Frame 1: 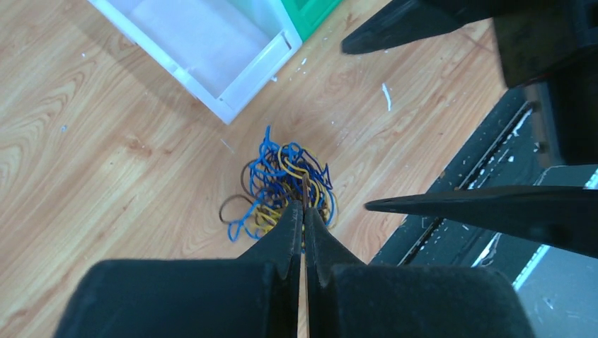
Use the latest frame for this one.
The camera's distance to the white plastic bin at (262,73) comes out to 31.7 centimetres.
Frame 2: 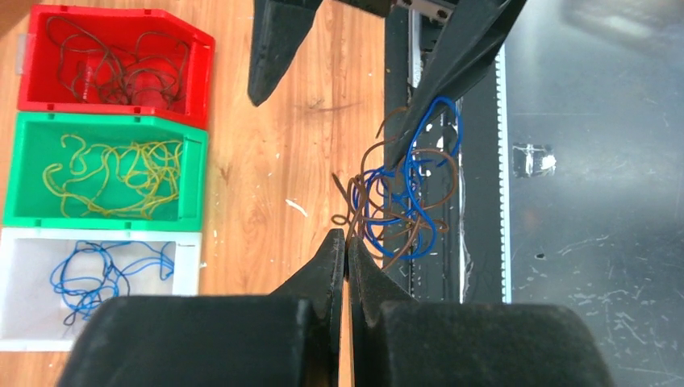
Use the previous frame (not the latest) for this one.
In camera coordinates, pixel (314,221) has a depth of 11.5 centimetres.
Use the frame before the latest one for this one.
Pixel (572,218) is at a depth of 9.1 centimetres.
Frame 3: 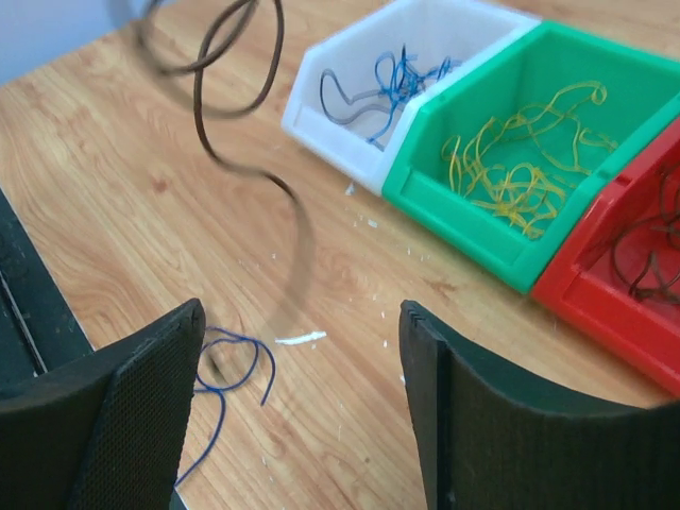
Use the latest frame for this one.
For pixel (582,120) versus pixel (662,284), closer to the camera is pixel (662,284).
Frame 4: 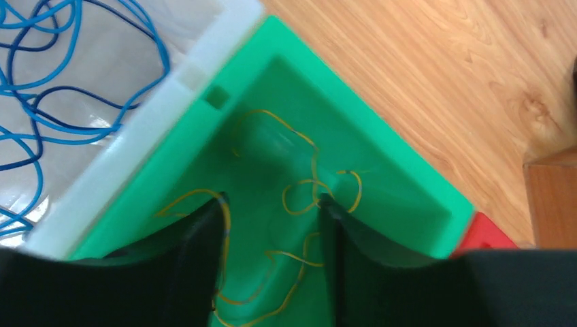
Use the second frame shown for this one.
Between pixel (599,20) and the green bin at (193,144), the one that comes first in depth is the green bin at (193,144).
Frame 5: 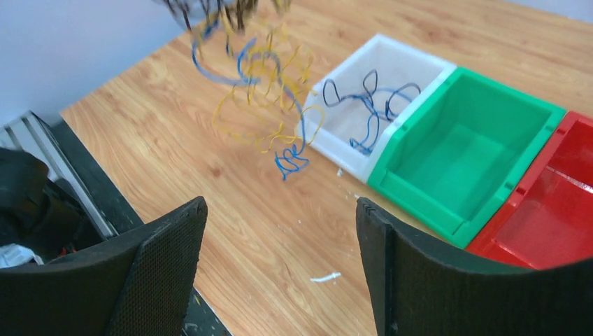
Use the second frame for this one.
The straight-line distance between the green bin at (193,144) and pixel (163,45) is 13.8 centimetres.
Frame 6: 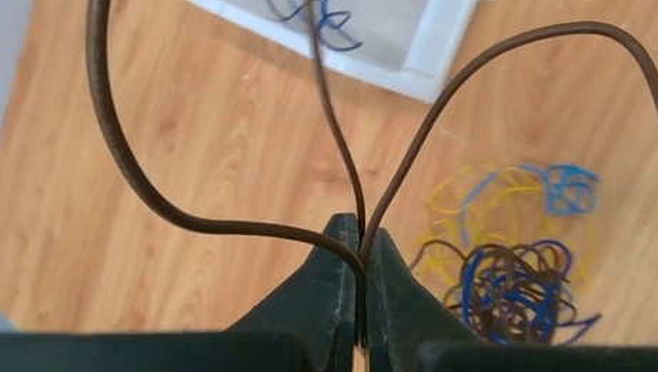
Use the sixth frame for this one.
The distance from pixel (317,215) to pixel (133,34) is 25.8 centimetres.
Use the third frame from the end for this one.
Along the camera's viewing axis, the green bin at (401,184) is 13.2 centimetres out.
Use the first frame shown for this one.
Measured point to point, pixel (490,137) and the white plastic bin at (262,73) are 29.3 centimetres apart.
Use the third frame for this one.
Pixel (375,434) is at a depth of 25.8 centimetres.
